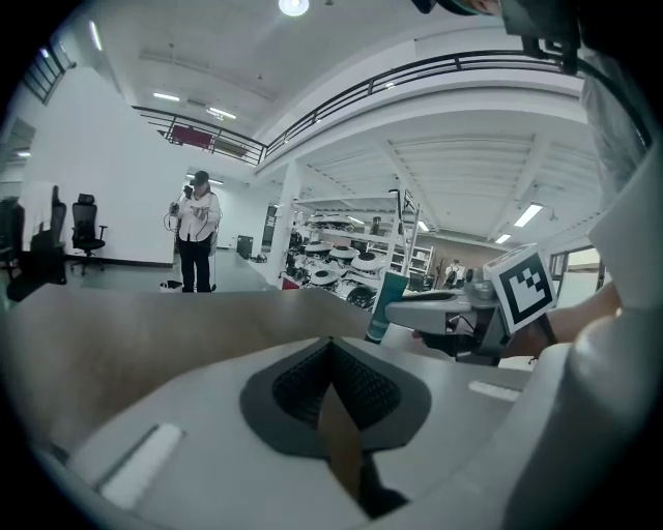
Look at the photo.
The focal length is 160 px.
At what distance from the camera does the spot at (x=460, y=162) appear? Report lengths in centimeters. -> 161.6 cm
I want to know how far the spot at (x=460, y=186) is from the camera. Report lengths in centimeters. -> 223.0 cm
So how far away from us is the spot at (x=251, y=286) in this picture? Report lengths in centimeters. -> 254.1 cm
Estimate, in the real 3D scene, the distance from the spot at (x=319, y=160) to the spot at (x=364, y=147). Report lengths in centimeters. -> 106.8 cm
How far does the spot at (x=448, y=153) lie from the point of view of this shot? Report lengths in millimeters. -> 1572 mm
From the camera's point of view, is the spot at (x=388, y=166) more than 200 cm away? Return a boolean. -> True
